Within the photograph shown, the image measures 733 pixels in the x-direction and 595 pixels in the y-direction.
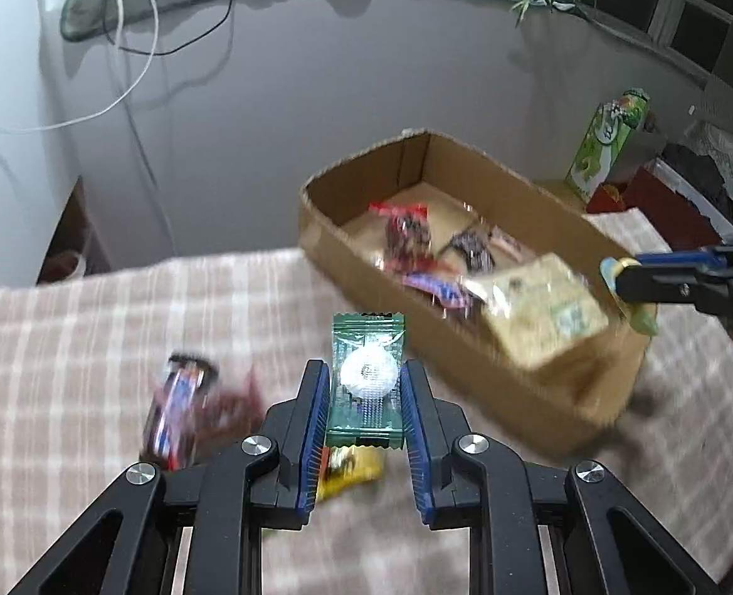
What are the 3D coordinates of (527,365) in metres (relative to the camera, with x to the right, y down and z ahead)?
(0.098, 0.043, 0.220)

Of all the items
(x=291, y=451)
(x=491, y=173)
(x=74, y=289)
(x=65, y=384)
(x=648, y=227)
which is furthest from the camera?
(x=648, y=227)

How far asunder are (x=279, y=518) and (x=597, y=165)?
96.5 centimetres

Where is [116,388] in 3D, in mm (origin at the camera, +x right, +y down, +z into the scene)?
(-165, 63, 213)

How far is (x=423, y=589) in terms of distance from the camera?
0.166 metres

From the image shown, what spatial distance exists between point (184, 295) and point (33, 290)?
15.3 centimetres

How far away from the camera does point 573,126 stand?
742 millimetres

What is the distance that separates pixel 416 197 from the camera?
35.9 cm

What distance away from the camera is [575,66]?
609 mm

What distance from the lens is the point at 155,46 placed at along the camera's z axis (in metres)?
0.417

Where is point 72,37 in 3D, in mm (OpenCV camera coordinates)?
(-430, -366, 337)

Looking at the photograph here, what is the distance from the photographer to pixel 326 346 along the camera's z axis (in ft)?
0.845

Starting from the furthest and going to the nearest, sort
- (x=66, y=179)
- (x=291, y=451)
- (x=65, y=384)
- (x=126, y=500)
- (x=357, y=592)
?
(x=66, y=179) → (x=65, y=384) → (x=357, y=592) → (x=291, y=451) → (x=126, y=500)

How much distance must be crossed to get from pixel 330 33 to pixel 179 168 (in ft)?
1.141

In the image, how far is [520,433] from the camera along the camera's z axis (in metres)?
0.226

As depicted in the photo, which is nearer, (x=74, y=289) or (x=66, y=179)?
(x=74, y=289)

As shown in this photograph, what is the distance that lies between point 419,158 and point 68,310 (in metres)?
0.342

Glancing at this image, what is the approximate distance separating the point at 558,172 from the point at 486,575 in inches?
39.30

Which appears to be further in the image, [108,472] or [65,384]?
[65,384]

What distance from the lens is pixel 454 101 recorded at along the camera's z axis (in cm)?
63.6

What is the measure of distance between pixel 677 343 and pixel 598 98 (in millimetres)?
679

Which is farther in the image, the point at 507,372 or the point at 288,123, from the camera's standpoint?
the point at 288,123

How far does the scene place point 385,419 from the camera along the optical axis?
0.357ft
